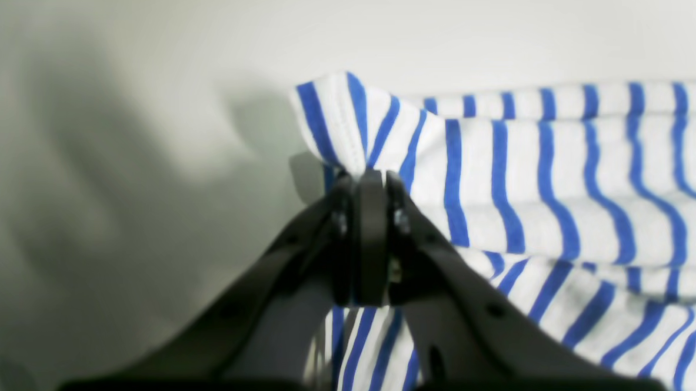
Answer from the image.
camera-to-point at (487, 28) distance = 15.1 centimeters
true distance the point at (657, 334) to the point at (110, 139) = 30.9 centimeters
the point at (657, 334) depth value = 13.6 centimeters
the point at (512, 237) observed depth = 14.3 centimeters
the point at (420, 74) z distance from camera = 15.6 centimeters
